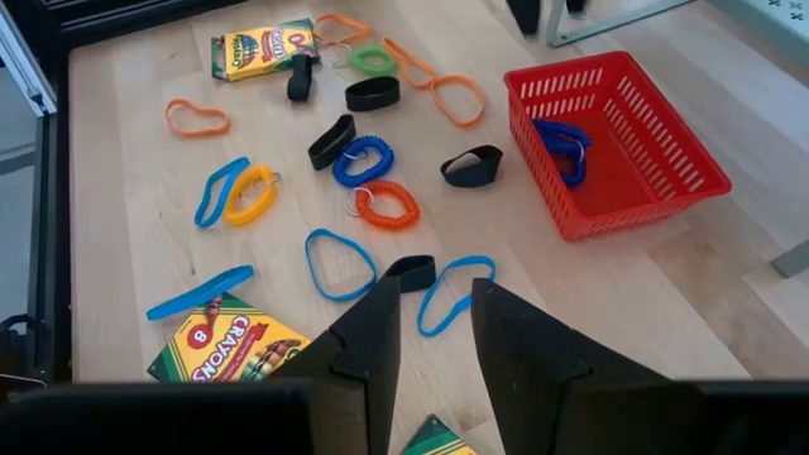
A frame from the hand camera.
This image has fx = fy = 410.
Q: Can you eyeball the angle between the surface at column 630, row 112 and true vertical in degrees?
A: 9
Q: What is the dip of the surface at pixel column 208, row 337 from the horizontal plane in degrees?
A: 1
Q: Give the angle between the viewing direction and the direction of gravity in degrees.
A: 30
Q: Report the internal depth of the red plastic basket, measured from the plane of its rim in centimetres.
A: 5.5
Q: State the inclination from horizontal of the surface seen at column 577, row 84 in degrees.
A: 80
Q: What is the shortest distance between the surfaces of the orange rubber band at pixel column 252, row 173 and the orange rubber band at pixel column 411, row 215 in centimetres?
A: 6.9
